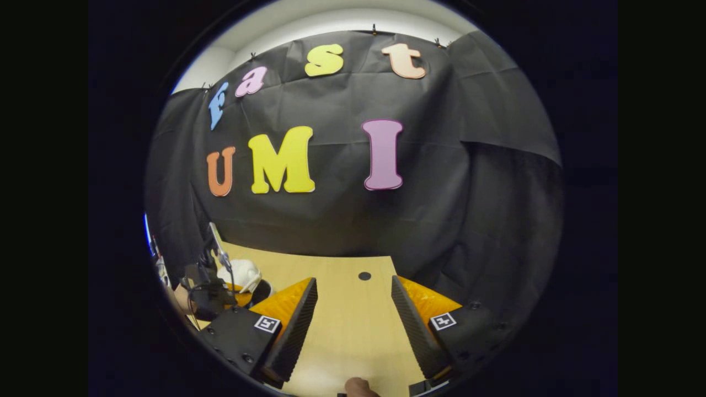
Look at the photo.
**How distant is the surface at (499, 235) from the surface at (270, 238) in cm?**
~111.4 cm

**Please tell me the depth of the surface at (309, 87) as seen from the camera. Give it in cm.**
~58.0 cm

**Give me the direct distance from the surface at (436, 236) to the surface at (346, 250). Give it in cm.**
~47.2 cm

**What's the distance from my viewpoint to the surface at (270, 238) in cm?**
~77.6 cm

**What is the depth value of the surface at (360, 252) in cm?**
~81.5 cm

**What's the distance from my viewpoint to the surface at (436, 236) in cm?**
~82.0 cm

